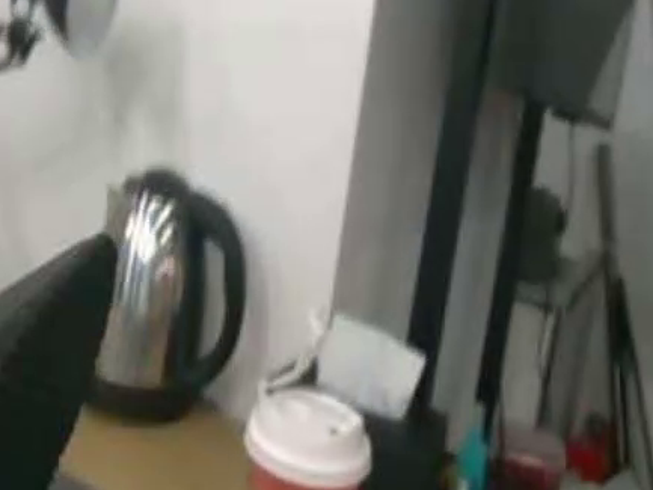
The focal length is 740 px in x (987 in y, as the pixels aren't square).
What distance is the point at (213,428) from the camera at? Use a full sentence.
In camera coordinates, the point at (213,428) has a depth of 0.992 meters.
Between the point at (213,428) and the point at (530,246), how far is it? Use a full sentence.
The point at (530,246) and the point at (213,428) sit about 1.154 meters from each other.
The point at (530,246) is it farther from camera than the point at (619,317)?
no
